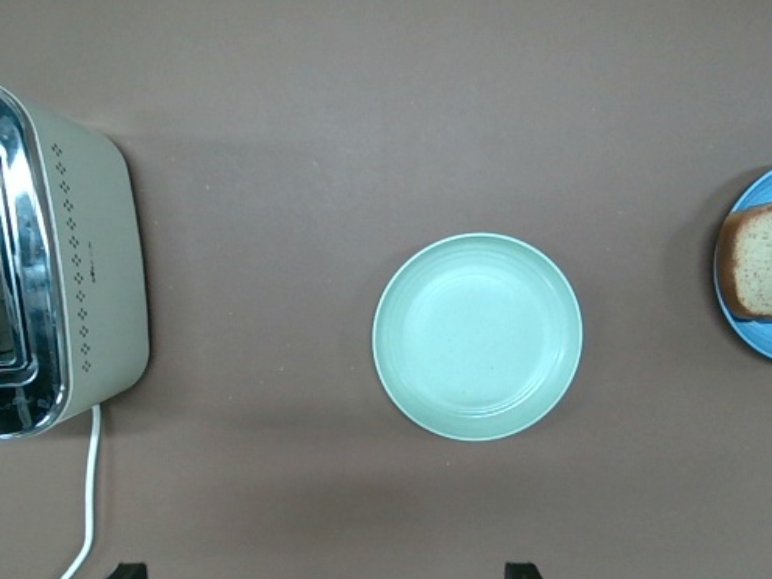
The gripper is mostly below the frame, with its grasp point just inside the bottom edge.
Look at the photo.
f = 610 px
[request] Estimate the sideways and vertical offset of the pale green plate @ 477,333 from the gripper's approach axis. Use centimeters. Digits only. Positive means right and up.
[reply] 11.8, 3.8
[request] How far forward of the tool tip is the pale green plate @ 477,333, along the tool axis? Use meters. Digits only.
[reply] 0.431
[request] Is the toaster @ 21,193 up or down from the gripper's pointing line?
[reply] up
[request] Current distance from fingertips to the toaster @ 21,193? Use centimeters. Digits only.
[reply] 36.7
